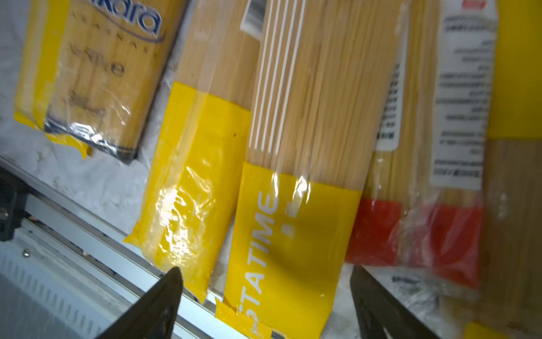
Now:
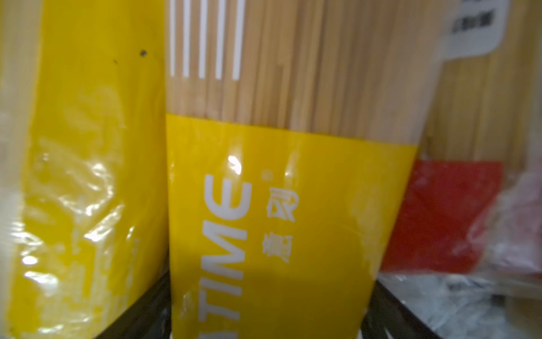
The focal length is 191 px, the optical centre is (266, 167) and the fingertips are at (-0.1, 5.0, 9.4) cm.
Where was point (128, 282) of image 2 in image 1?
[210, 241]
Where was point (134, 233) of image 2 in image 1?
[217, 215]
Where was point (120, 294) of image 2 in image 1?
[205, 246]
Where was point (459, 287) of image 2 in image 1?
[399, 279]
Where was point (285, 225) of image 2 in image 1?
[292, 220]
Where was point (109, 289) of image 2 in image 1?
[202, 242]
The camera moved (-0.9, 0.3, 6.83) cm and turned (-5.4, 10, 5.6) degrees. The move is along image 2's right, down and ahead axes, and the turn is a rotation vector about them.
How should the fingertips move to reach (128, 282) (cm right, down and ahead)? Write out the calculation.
In image 1: (210, 241)
Lens distortion: small
Corrected for the turn = (210, 241) rotated by (5.4, -10, -5.6) degrees = (181, 232)
Parallax in x = 181 - 128 = 53 px
Pixels from centre = 181 - 266 = -85 px
Depth = (focal length * move right - pixels from centre * move ahead) / parallax = (191 * (-0.9) - (-85) * 6.83) / 53 = (-171.9 - (-580.55)) / 53 = 408.65 / 53 = 7.7 cm
Right of the camera ≈ -5.6 cm
Down from the camera ≈ 4.3 cm
From the fingertips = (right, down, depth) - fingertips = (-5.6, 4.3, 7.7) - (-0.1, 5.0, 9.4) = (-5.5, -0.7, -1.7) cm
Between the fingers? no
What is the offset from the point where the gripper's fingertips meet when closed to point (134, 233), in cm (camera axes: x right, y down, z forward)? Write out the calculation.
In image 1: (217, 215)
Lens distortion: small
Corrected for the turn = (217, 215) rotated by (5.4, -10, -5.6) degrees = (185, 205)
Parallax in x = 185 - 134 = 51 px
Pixels from centre = 185 - 266 = -81 px
Depth = (focal length * move right - pixels from centre * move ahead) / parallax = (191 * (-0.9) - (-81) * 6.83) / 51 = (-171.9 - (-553.23)) / 51 = 381.33 / 51 = 7.5 cm
Right of the camera ≈ -5.2 cm
Down from the camera ≈ 2.4 cm
From the fingertips = (right, down, depth) - fingertips = (-5.2, 2.4, 7.5) - (-0.1, 5.0, 9.4) = (-5.1, -2.6, -1.9) cm
Between the fingers? no
